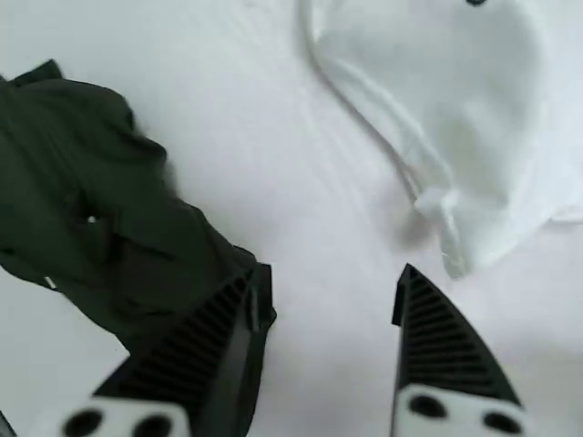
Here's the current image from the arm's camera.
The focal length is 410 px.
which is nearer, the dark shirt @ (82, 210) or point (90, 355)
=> dark shirt @ (82, 210)
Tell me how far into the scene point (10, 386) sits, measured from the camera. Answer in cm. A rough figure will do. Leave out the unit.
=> 37
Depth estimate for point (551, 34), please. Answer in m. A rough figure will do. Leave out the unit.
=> 0.17
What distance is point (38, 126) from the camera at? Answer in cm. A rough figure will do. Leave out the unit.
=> 22
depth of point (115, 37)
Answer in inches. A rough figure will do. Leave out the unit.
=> 10
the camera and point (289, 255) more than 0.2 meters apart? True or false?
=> true
